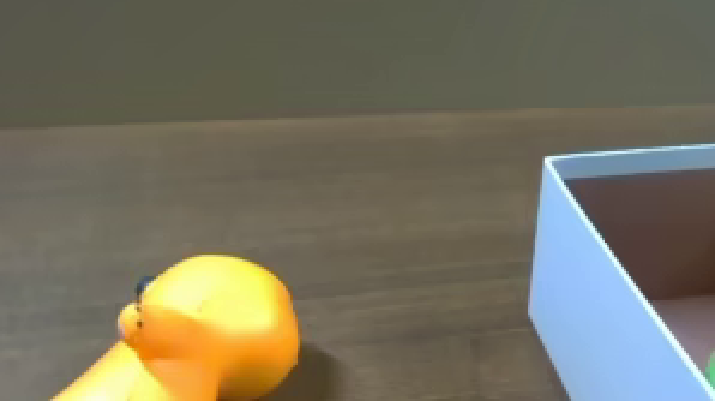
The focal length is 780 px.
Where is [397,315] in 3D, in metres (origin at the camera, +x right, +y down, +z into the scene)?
(0.021, 0.060, 0.405)

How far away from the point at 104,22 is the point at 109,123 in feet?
0.26

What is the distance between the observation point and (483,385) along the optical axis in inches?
14.08

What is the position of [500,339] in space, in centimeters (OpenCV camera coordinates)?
(7.2, 6.9, 38.4)

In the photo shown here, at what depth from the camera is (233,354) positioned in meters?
0.32

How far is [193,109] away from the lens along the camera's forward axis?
62.9 cm

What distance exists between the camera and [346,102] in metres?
0.63

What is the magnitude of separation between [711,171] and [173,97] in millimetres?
412

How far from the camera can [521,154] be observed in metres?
0.57

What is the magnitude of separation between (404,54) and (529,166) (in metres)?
0.14

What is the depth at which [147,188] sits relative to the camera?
535mm

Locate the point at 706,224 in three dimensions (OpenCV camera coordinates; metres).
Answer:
(0.178, 0.012, 0.381)

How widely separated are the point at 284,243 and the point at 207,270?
0.13 metres

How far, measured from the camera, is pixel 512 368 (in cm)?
36.6

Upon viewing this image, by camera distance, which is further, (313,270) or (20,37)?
(20,37)

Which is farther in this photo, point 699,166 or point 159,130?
point 159,130

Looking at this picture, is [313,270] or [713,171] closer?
[713,171]

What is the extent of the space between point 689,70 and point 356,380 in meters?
0.43

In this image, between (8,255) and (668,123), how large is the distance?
482mm

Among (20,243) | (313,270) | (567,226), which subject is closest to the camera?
(567,226)

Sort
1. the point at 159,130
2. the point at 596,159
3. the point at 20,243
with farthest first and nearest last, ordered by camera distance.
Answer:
the point at 159,130, the point at 20,243, the point at 596,159

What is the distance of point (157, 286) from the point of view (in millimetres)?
335

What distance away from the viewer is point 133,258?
0.46 m
